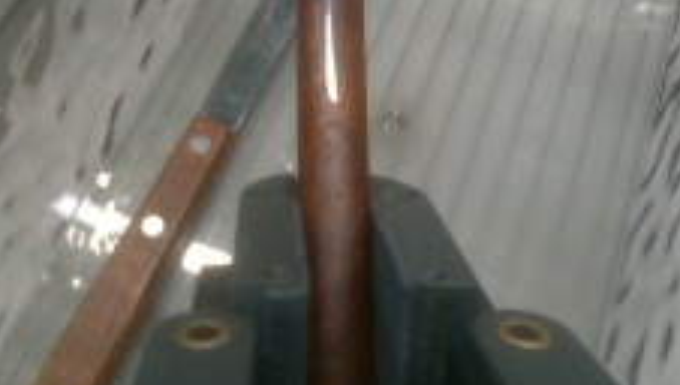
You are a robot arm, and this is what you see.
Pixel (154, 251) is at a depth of 0.177 m.
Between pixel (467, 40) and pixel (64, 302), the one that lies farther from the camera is pixel (467, 40).
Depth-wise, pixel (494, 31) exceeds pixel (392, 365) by 0.143 m.
